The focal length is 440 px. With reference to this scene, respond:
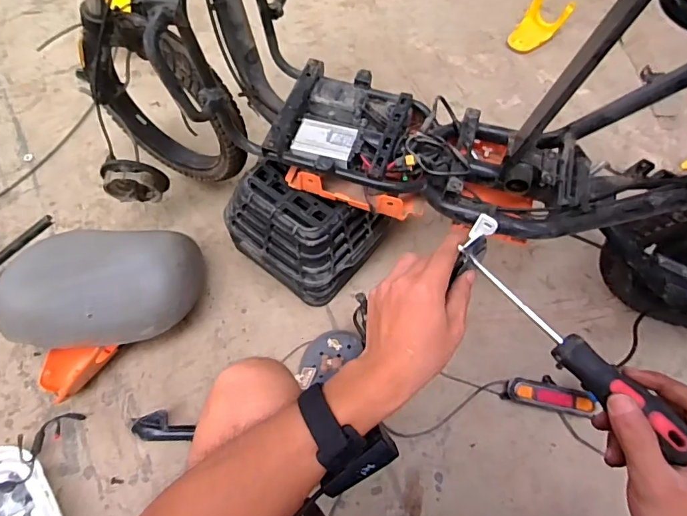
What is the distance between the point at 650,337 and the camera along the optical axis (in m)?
0.92

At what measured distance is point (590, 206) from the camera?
618 mm

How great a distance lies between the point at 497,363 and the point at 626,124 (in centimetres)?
75.2

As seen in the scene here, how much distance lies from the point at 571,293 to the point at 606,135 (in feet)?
1.61

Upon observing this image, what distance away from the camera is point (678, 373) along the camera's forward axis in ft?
2.96

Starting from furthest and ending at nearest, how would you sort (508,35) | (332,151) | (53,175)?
(508,35), (53,175), (332,151)

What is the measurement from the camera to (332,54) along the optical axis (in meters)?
1.25

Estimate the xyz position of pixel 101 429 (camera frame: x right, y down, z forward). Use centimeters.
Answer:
(-44.7, 31.5, 79.9)

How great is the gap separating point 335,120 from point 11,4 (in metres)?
1.32

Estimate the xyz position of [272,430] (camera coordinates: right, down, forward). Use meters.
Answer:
(-0.055, 0.133, 0.340)

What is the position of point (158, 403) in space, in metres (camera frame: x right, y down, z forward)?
(-0.350, 0.275, 0.821)

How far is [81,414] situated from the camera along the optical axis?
80.4 centimetres

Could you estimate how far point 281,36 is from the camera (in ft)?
4.21

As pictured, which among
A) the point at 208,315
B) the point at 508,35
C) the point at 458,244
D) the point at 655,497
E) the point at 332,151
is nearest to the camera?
the point at 655,497

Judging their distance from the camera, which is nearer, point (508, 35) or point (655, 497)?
point (655, 497)

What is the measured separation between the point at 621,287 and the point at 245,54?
2.644ft

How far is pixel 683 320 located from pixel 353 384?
827mm

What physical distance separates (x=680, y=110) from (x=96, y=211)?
149.0 cm

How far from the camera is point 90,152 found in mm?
1115

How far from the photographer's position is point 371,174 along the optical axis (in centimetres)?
70.8

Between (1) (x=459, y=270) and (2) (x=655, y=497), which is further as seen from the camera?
(1) (x=459, y=270)

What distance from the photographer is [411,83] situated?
1210 millimetres

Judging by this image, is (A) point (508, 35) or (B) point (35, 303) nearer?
(B) point (35, 303)
